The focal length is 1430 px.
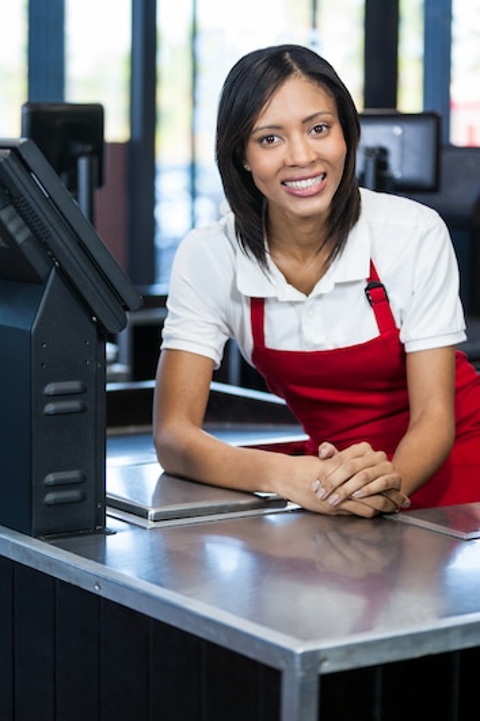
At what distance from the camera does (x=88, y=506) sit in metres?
1.80

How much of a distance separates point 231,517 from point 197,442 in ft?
0.78

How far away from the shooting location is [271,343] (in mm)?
2233

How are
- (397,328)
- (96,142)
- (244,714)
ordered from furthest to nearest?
(96,142) > (397,328) > (244,714)

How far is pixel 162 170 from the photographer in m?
8.36

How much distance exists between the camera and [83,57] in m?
7.98

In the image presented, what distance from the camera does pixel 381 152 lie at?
5613 mm

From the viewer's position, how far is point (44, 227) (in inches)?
67.5

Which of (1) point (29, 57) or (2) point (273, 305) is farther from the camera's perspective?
(1) point (29, 57)

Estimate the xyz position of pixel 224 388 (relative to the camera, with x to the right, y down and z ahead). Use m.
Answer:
(-0.03, 0.06, 3.11)

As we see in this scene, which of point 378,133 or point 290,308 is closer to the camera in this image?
point 290,308

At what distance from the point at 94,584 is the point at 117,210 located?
674cm

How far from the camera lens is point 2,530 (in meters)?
1.78

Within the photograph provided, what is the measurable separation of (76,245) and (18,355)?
16cm

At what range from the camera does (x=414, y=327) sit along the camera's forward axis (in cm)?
213

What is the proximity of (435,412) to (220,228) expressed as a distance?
46cm

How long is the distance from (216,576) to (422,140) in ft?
14.1

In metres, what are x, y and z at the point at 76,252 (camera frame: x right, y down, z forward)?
(-0.20, -0.13, 1.73)

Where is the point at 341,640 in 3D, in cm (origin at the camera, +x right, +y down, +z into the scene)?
(9, 26, 133)

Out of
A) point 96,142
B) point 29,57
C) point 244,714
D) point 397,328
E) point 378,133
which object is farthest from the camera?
point 29,57

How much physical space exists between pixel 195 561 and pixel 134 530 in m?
0.19

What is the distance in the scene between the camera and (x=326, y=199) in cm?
213
